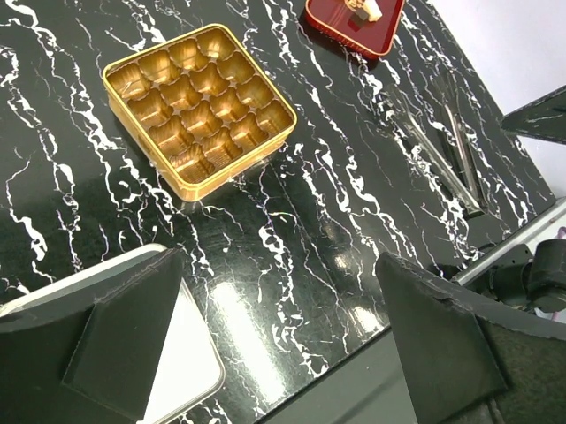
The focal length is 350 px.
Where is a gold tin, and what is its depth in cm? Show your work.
Position in the image: (195, 101)
Opposite edges: (154, 46), (247, 168)
Apparent size = √((247 - 154)² + (168 - 46)²) = 153 px
Real size ≈ 18.8 cm
Depth = focal length × real size / apparent size = 350 × 18.8 / 153 = 43.0 cm
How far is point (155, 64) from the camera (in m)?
0.434
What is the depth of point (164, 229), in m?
0.424
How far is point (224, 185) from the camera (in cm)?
46.3
